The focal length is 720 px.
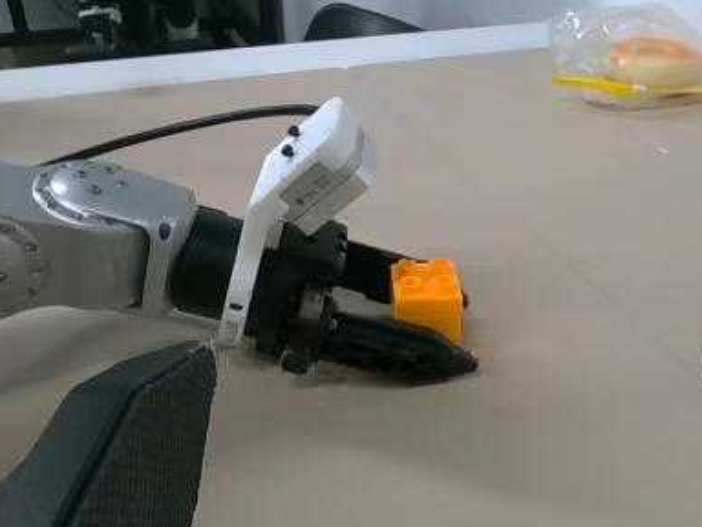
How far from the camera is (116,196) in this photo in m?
0.300

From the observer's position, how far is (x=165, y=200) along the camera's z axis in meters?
0.309

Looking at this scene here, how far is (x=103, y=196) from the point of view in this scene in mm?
297

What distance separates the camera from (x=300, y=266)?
30.1 cm

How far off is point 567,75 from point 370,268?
401mm

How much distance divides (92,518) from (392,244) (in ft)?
1.196

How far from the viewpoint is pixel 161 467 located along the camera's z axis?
0.080 m

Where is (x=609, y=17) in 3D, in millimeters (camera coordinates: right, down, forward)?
(246, -234, 679)

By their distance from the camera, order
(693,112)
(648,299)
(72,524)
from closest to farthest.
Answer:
(72,524) < (648,299) < (693,112)

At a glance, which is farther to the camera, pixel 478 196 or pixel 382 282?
pixel 478 196

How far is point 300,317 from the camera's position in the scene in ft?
0.992

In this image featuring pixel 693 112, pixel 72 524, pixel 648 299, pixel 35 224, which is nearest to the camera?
pixel 72 524

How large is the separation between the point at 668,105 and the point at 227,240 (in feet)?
1.650

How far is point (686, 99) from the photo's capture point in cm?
66.1

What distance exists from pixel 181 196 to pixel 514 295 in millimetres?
177

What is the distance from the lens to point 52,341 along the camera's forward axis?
347mm

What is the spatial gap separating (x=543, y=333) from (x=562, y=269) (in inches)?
2.55

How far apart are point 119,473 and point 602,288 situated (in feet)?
1.151

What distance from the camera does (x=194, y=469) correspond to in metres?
0.091

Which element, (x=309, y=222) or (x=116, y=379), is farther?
(x=309, y=222)

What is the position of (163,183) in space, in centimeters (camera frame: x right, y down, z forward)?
(-8.0, -3.4, 31.7)

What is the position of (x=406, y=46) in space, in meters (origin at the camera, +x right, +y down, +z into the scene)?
(0.063, -0.240, 0.807)

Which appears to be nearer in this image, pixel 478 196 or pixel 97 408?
pixel 97 408
